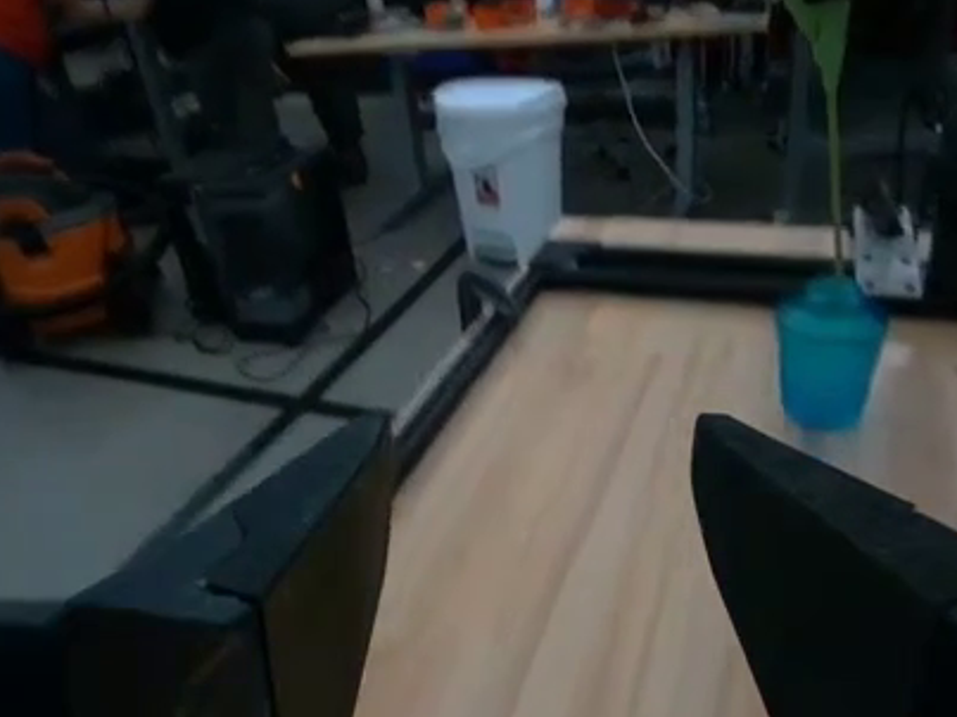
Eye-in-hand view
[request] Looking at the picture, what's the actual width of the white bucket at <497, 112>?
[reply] About 35.3 cm.
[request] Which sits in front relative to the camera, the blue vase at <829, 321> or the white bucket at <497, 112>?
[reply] Going with the blue vase.
